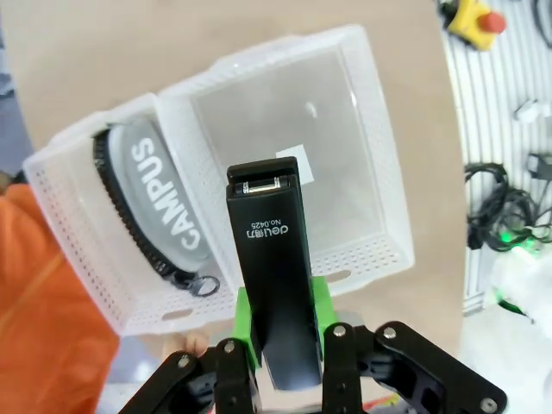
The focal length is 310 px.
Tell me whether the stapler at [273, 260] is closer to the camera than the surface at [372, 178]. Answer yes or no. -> Yes
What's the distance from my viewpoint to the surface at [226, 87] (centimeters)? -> 34.8
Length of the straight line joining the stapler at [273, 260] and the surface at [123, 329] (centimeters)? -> 40.9
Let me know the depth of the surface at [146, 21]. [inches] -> 12.3
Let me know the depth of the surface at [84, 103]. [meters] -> 0.350
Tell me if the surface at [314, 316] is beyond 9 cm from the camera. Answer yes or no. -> Yes
